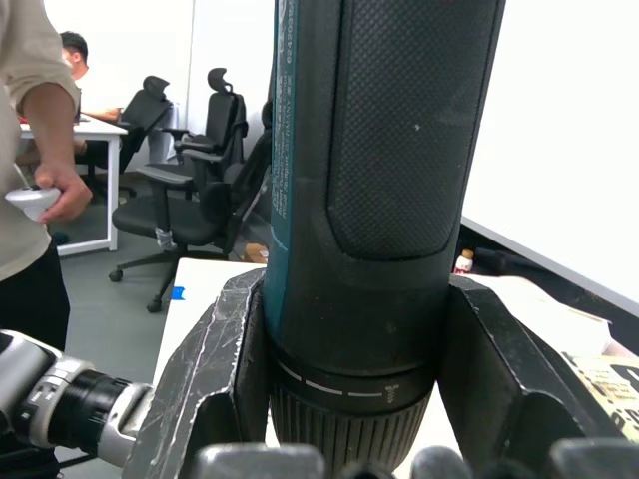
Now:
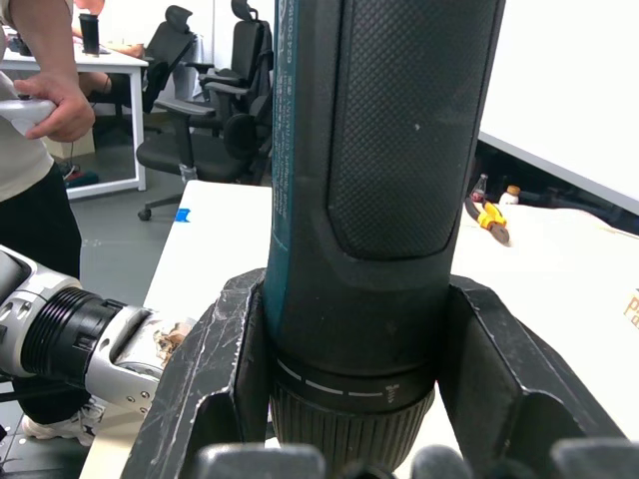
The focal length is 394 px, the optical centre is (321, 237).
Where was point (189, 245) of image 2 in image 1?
[187, 323]
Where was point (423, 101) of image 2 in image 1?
on the gripper
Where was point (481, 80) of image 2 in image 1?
on the gripper
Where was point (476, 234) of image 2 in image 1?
hidden
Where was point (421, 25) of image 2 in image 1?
on the gripper
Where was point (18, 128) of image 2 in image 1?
[29, 214]
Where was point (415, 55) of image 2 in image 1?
on the gripper
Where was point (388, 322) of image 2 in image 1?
on the gripper
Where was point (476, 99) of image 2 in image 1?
on the gripper
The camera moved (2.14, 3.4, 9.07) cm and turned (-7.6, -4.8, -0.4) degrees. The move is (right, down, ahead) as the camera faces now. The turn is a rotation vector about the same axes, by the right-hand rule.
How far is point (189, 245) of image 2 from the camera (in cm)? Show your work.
Same point in image 1: (187, 323)
Lens distortion: small
With the camera's turn undone = (187, 323) rotated by (7.6, 4.8, 0.4) degrees = (225, 267)
Disparity in x = 225 - 189 = 36 px
Pixels from centre = 225 - 321 = -96 px
Depth = (focal length × move right - pixels from centre × move ahead) / disparity = (394 × 2.14 - (-96) × 9.07) / 36 = (843.16 - (-870.72)) / 36 = 1713.88 / 36 = 47.6 cm
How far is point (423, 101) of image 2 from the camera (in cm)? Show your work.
Same point in image 1: it moves with the camera, so can't triangulate
Depth ≈ 5.9 cm
